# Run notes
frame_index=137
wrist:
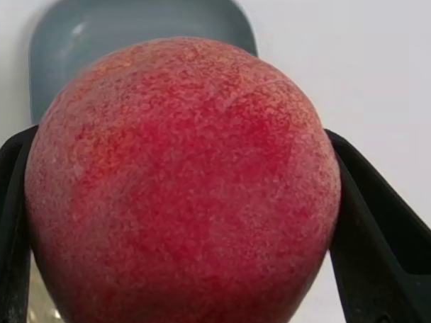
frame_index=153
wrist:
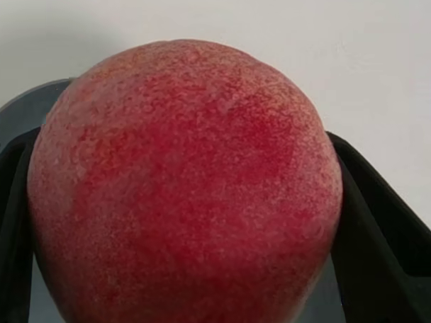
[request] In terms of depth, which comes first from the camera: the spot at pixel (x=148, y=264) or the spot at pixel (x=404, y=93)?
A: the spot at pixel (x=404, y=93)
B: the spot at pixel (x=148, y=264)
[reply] B
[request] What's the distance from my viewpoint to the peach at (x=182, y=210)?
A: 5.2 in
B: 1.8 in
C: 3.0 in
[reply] C
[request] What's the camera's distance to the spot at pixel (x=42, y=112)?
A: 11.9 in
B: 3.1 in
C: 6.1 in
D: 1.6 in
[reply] C
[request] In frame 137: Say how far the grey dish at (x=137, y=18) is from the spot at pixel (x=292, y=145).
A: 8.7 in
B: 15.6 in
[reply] A
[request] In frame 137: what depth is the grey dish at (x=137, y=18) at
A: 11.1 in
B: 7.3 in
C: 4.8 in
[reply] A
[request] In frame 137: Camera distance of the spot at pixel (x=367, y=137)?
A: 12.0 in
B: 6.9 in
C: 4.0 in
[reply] A
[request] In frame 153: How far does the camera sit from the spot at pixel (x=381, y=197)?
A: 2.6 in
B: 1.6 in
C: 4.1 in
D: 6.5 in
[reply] C
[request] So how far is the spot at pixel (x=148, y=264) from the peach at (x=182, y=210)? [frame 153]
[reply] 0.4 in
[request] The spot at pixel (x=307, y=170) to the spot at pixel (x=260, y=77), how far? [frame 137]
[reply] 0.8 in
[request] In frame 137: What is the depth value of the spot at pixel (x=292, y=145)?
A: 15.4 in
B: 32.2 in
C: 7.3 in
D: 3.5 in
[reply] D
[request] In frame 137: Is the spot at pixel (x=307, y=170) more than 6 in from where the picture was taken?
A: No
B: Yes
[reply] A
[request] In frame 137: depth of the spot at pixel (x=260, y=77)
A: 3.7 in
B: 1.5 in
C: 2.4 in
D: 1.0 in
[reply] A
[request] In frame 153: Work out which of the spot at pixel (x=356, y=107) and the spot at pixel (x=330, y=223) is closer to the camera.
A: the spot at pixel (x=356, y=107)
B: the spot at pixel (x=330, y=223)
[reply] B
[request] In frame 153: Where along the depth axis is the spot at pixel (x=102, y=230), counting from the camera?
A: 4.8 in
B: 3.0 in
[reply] B
